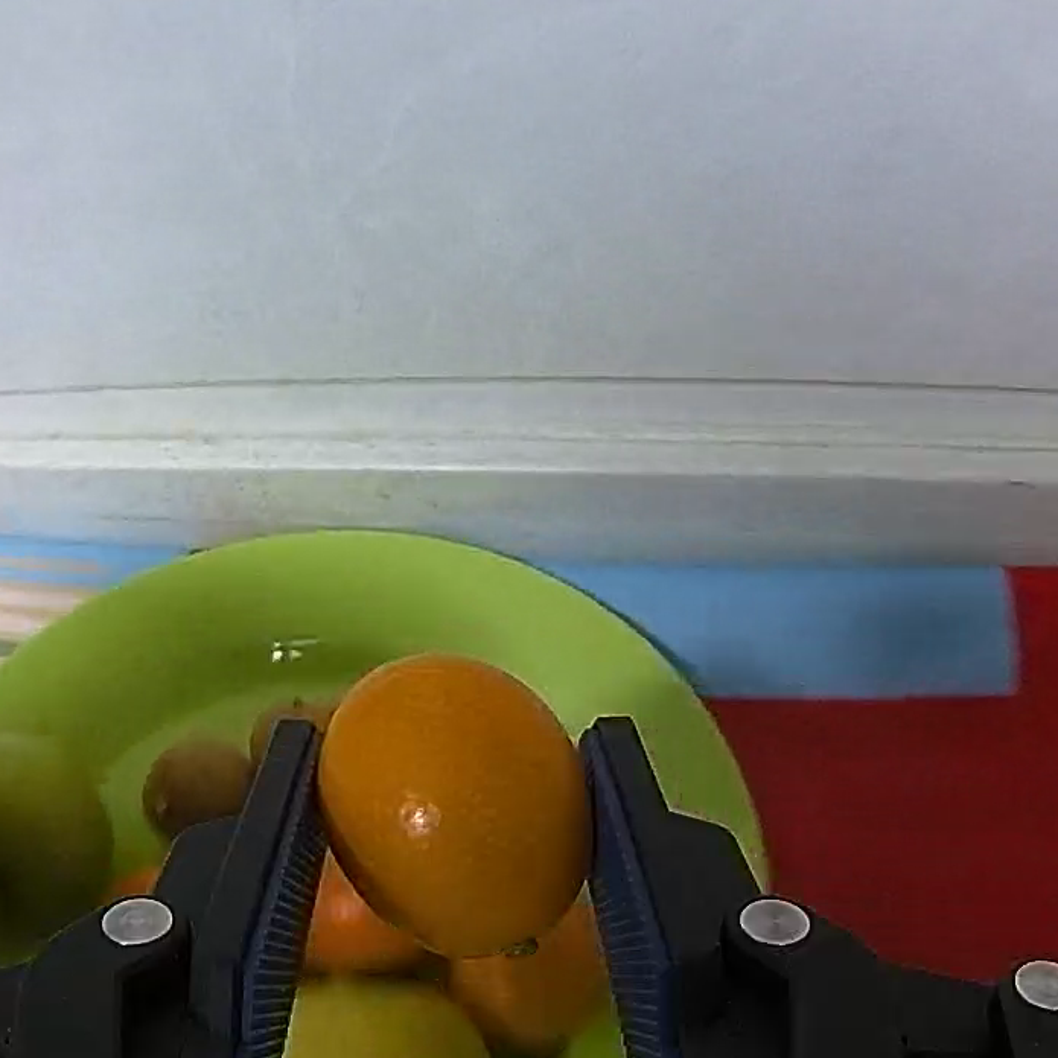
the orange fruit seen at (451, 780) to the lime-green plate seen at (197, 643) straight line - 170 mm
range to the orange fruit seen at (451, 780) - 102 mm
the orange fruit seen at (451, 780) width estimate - 31 mm
